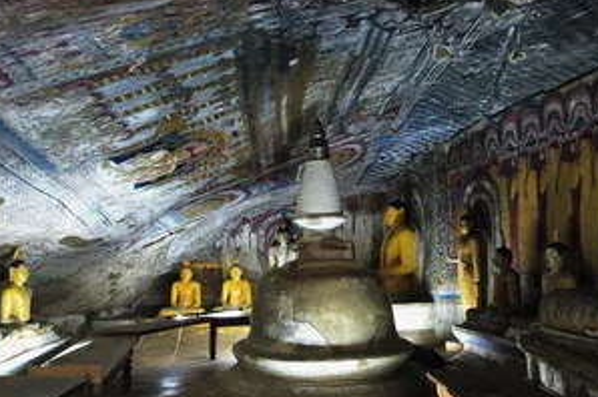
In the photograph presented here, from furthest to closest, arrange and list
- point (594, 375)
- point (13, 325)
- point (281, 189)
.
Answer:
point (281, 189), point (13, 325), point (594, 375)

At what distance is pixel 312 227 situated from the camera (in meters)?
5.09

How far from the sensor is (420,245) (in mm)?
11183

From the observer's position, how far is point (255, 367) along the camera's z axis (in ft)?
15.6

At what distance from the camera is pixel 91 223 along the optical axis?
24.0 feet

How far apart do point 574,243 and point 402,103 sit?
7.41ft

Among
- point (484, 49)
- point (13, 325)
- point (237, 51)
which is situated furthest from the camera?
point (13, 325)

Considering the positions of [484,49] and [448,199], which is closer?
[484,49]

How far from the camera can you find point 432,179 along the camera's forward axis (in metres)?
10.4

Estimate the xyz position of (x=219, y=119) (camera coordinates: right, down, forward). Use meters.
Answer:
(-0.72, -0.73, 5.71)

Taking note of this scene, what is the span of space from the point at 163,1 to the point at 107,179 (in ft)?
10.4

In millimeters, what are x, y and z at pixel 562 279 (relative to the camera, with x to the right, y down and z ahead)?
(2431, 731, 5963)

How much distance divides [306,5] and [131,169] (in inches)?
117

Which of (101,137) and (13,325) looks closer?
(101,137)

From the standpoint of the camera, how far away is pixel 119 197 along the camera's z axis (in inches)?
267

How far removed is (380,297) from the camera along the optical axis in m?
4.96

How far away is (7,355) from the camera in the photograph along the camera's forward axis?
6.54 m

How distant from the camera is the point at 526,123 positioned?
7.15 metres

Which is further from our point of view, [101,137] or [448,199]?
[448,199]

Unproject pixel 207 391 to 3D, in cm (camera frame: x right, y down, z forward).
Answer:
(-71, 148, 508)

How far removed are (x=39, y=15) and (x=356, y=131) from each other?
5239 mm

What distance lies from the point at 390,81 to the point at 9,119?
11.2 ft

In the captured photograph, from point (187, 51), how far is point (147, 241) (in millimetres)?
6270
